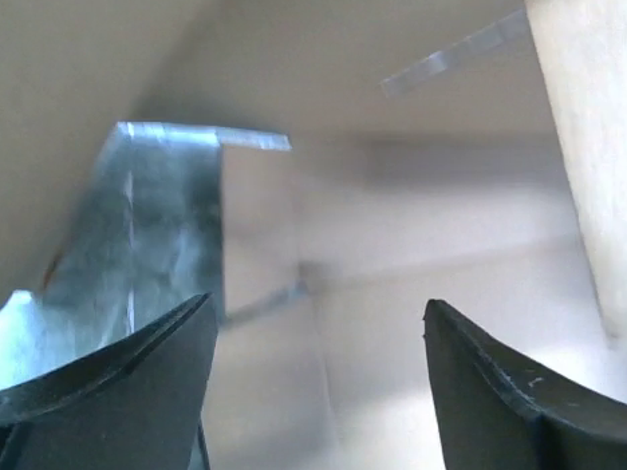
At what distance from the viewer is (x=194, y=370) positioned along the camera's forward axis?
121 millimetres

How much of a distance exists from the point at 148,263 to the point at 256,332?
0.046 m

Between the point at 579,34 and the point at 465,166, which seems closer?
the point at 579,34

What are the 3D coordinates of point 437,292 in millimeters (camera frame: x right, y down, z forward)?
(60, 28, 252)

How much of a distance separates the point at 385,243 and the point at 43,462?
189mm

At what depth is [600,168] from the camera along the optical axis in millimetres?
99

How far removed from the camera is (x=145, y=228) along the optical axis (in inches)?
6.99

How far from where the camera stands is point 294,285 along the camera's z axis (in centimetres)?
20.8

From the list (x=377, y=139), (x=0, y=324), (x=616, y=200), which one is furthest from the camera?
(x=377, y=139)

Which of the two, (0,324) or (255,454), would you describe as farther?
(255,454)

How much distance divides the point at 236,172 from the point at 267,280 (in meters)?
0.043

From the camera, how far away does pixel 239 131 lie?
19.8 cm

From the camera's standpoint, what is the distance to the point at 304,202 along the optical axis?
21.9 cm

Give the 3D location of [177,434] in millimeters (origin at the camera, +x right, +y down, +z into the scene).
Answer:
(-28, 42, 110)

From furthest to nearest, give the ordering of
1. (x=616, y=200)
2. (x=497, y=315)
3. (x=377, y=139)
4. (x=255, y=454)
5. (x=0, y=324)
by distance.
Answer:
1. (x=497, y=315)
2. (x=377, y=139)
3. (x=255, y=454)
4. (x=0, y=324)
5. (x=616, y=200)

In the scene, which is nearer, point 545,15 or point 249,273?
point 545,15

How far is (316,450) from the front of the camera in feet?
0.645

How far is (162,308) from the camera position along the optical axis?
6.89 inches

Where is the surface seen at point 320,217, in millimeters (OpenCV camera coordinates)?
(3, -7, 222)

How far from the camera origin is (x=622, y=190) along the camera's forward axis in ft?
0.319

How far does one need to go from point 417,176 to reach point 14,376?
0.617 feet

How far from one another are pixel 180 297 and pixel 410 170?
0.133 metres

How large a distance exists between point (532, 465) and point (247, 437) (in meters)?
0.139
